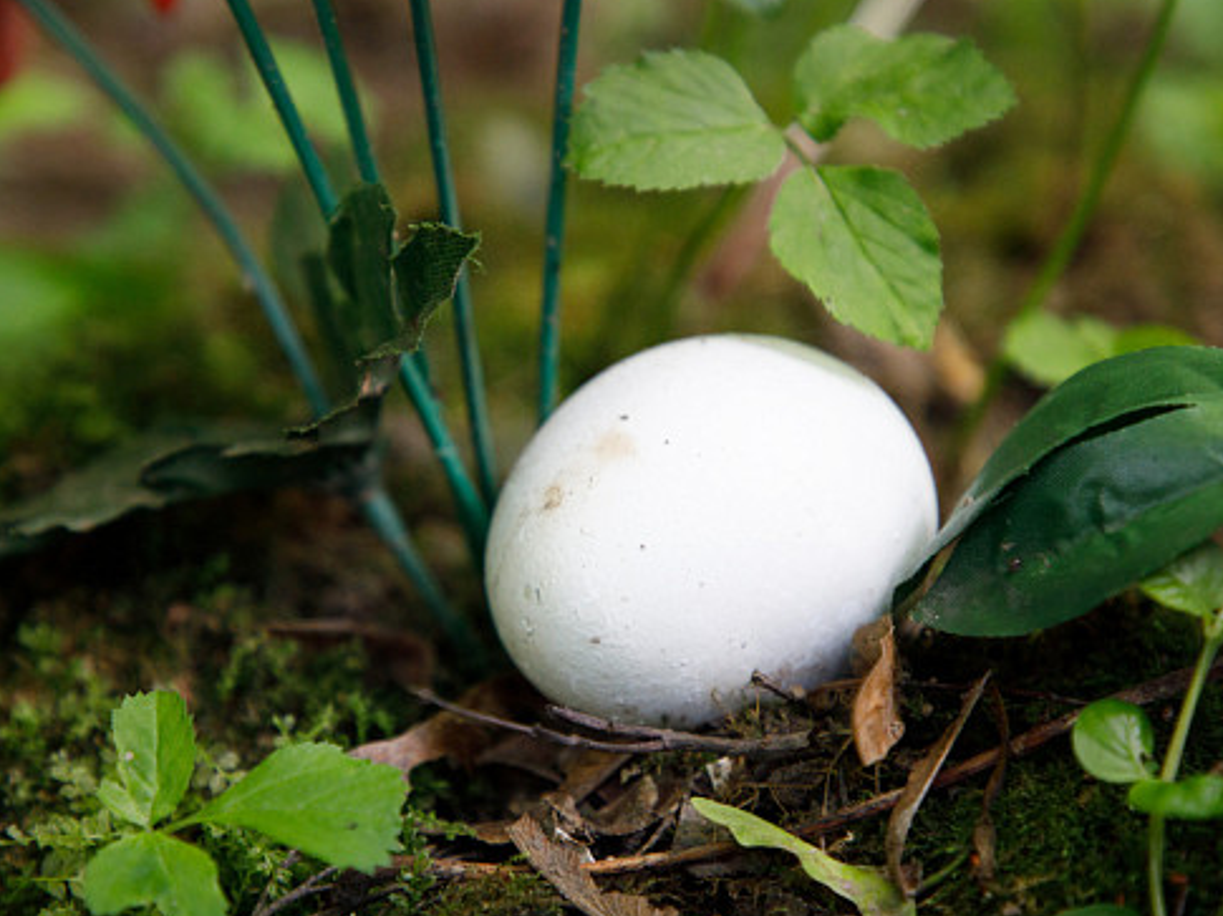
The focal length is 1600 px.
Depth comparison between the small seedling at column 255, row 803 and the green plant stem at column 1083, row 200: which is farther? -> green plant stem
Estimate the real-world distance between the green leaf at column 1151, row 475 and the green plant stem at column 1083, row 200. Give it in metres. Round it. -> 0.10
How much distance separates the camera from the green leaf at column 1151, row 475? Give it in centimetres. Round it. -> 17
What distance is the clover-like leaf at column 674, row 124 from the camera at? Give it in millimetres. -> 194
